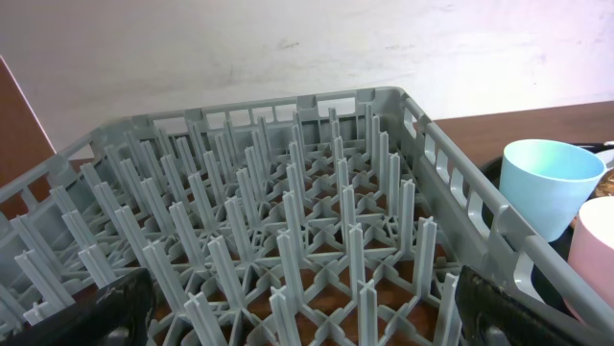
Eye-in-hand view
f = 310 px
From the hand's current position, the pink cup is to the right.
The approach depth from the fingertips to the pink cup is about 92mm.
